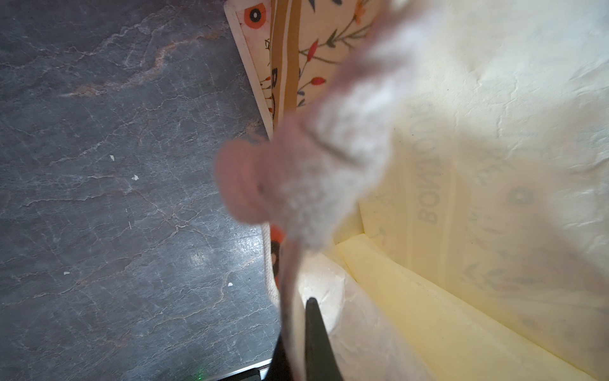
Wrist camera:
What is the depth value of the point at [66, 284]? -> 25.8 centimetres
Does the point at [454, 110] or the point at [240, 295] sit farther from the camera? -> the point at [240, 295]
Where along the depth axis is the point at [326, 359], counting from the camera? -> 6.4 centimetres
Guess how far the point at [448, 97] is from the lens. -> 21.2 centimetres
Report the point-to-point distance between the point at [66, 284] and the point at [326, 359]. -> 35.6 centimetres
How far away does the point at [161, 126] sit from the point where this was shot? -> 24.6 centimetres
